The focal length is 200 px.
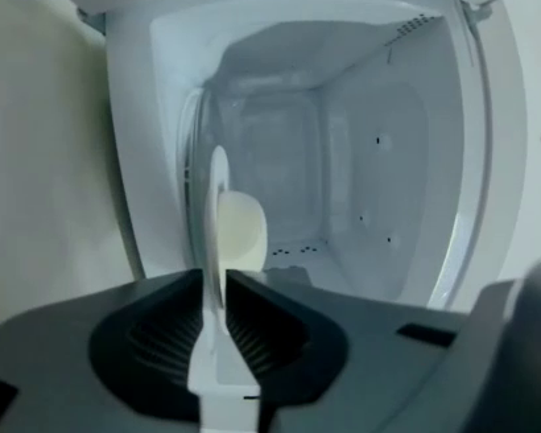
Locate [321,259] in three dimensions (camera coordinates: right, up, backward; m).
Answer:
(0.085, -0.072, -0.346)

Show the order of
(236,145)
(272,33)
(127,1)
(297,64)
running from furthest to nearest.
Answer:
(236,145), (297,64), (272,33), (127,1)

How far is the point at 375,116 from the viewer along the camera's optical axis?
0.660 feet

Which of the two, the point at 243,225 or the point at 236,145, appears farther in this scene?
the point at 236,145

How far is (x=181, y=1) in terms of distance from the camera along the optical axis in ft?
0.177

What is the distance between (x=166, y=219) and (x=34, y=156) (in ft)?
0.235

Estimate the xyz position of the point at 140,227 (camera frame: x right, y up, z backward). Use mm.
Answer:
(-71, -9, -97)

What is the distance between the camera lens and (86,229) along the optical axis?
3.10 inches

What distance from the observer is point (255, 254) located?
0.491 feet

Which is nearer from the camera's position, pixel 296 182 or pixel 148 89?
pixel 148 89

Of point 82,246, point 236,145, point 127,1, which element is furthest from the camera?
point 236,145

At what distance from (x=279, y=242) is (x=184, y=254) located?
27.2cm

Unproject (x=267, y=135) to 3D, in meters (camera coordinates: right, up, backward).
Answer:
(-0.002, 0.132, -0.310)

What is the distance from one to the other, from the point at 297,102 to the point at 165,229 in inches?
11.52

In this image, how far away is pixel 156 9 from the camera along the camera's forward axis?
2.04 inches

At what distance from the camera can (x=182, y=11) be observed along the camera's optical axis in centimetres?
5.9

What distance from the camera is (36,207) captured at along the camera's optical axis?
0.047 metres

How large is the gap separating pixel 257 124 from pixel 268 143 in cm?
3.5

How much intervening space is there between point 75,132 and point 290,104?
0.995ft

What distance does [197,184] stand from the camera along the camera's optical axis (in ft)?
0.392

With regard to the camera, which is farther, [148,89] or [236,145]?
[236,145]

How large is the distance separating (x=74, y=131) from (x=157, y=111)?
47mm

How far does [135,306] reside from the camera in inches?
2.50
